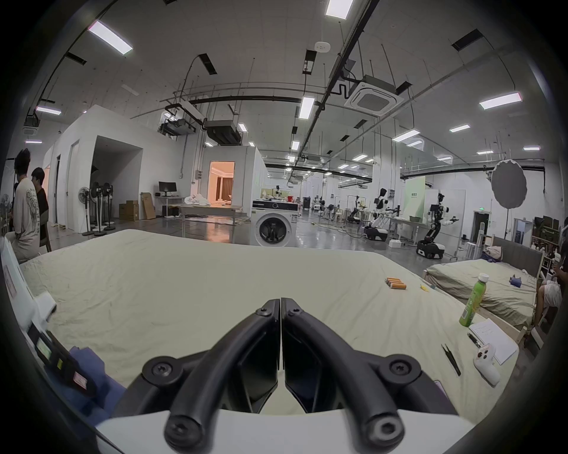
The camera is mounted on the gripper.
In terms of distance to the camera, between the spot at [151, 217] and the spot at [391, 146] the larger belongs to the spot at [391, 146].
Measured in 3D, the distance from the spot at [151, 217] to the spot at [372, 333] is 619 cm.
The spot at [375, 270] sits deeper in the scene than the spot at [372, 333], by 44 cm.
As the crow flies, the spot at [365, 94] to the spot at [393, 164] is 464 cm.
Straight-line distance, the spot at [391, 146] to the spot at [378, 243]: 484 cm.
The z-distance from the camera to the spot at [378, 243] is 408 cm.
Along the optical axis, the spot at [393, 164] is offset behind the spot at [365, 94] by 349 cm.
